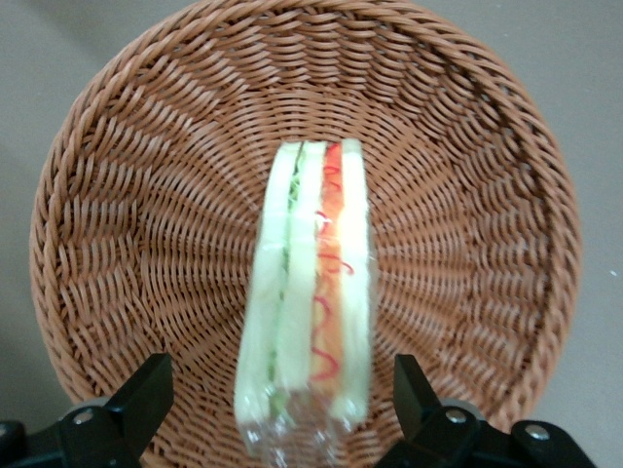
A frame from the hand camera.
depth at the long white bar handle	not visible
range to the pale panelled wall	no pale panelled wall in view
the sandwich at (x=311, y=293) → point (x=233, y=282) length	10.3 centimeters
